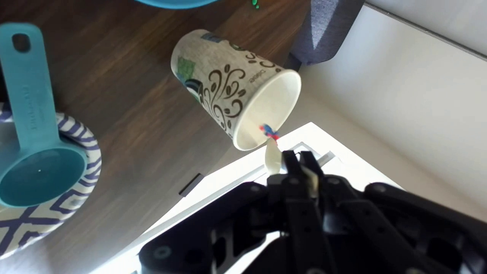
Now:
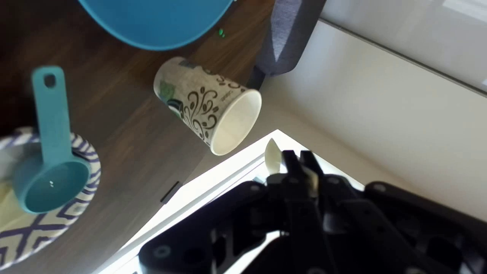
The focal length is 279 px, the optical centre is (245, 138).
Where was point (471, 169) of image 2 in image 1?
out of view
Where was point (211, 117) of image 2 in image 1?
[236, 102]
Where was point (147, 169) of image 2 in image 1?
[164, 160]
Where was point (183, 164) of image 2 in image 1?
[205, 156]
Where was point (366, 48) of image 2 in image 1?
[418, 37]
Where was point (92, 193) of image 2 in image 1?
[91, 185]
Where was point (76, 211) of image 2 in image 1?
[73, 204]
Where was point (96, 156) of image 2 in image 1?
[94, 142]
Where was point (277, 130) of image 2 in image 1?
[310, 123]
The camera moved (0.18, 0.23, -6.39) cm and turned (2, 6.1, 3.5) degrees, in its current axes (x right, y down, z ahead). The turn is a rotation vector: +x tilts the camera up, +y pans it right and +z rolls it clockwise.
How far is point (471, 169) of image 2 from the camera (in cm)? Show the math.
Match in image 1: out of view, so can't triangulate
Depth: about 128.9 cm
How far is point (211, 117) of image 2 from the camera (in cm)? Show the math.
Match in image 1: (236, 102)
Lens distortion: small
With the camera's turn undone = (236, 102) rotated by (-2, -6.1, -3.5) degrees = (204, 113)
Shift in x = 204 - 211 = -7 px, too small to triangulate
Depth: about 29.0 cm
